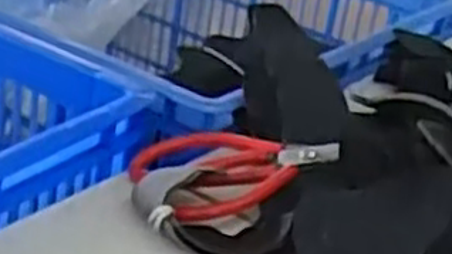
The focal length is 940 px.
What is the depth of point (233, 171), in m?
0.615
